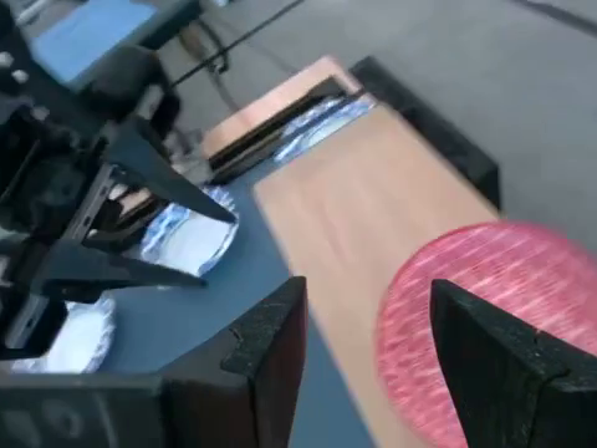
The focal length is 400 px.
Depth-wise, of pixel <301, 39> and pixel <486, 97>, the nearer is pixel <486, 97>.
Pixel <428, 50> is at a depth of 1.9m.
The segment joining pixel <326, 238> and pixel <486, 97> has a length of 1.5m.
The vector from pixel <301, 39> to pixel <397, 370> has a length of 2.6m.
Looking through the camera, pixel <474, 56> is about 1.8m away.
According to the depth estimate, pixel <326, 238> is 0.4m from the camera.
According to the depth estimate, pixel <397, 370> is 0.2m from the camera.
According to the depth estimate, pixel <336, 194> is 0.5m from the camera.
